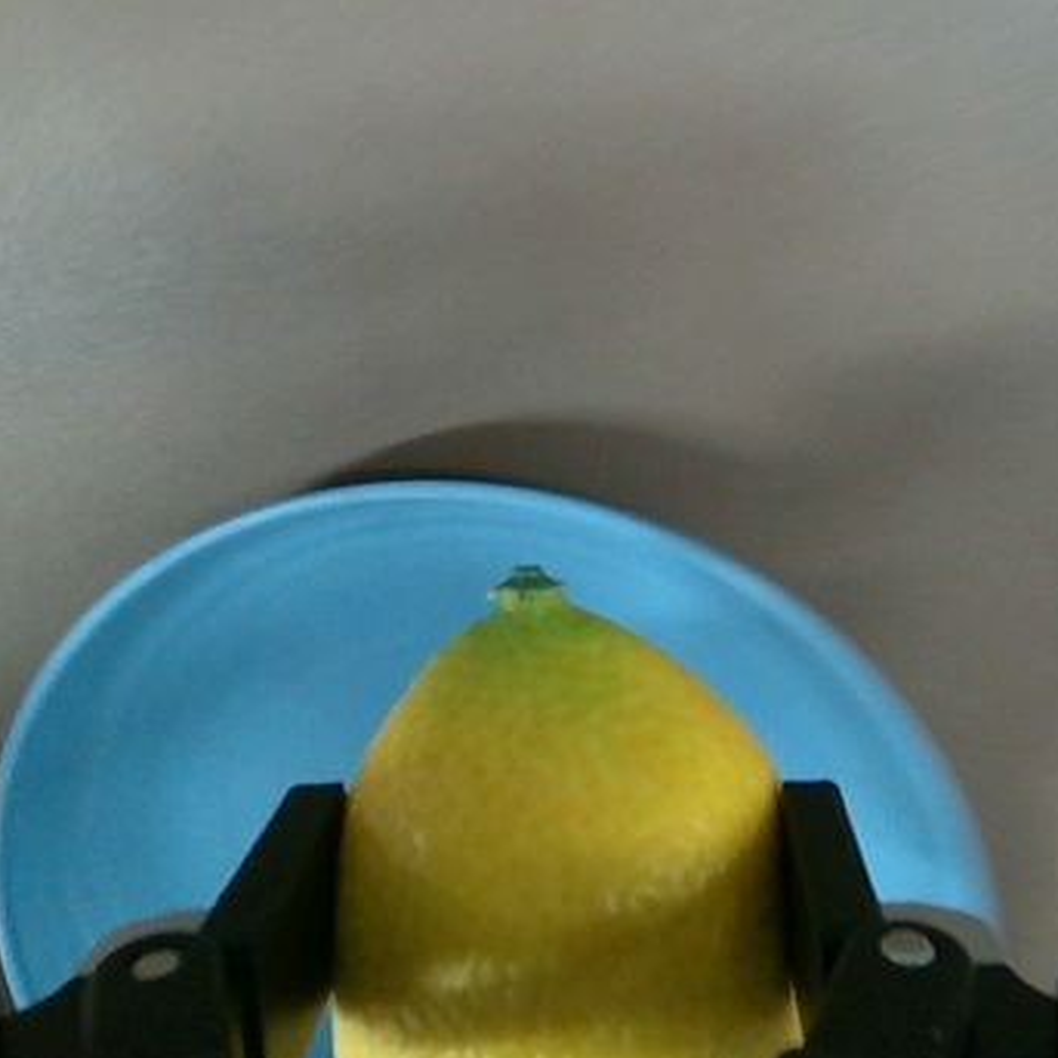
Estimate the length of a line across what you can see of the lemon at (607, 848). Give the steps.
Physical size ≈ 5.0 cm
Opposite edges: (343, 848), (775, 848)
Size in the image = 775 - 343 = 432 px
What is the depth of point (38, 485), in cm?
25.7
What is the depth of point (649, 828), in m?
0.131
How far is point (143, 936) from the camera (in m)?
0.116
